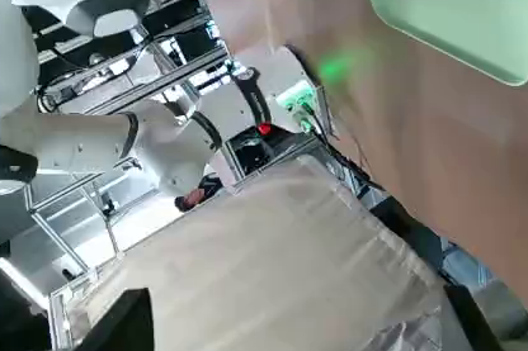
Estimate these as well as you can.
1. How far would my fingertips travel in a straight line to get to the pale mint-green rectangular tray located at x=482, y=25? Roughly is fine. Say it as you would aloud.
Forty-two centimetres.
